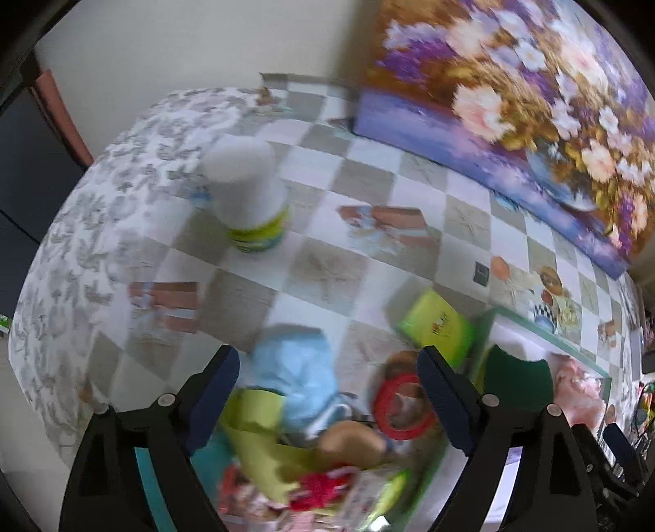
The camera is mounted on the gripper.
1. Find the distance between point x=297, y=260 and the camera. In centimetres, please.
23.4
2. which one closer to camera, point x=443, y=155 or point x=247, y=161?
point x=247, y=161
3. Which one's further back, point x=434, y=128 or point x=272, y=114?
point x=272, y=114
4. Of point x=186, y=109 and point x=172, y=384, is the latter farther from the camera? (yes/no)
No
